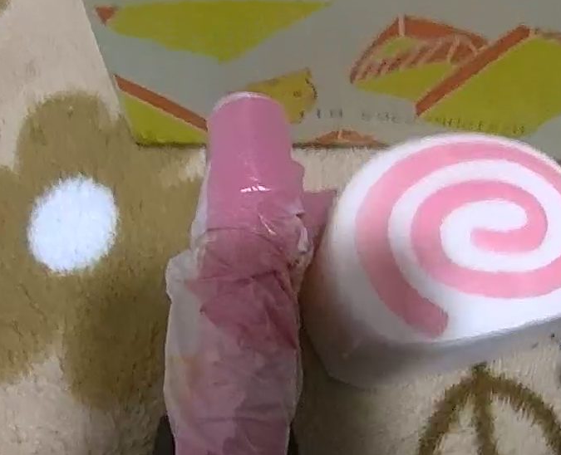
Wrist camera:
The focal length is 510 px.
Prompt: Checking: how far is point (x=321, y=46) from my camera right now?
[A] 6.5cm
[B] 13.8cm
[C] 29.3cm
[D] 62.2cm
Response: [B] 13.8cm

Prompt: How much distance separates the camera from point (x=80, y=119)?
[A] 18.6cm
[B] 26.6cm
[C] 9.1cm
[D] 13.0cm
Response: [A] 18.6cm

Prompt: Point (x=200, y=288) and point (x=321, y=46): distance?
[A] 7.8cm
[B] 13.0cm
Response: [A] 7.8cm

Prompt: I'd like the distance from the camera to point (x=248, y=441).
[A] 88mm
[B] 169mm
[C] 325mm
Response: [A] 88mm

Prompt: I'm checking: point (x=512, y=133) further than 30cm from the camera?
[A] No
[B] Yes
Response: [A] No

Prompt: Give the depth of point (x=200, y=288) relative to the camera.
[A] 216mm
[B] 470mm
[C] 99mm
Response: [C] 99mm

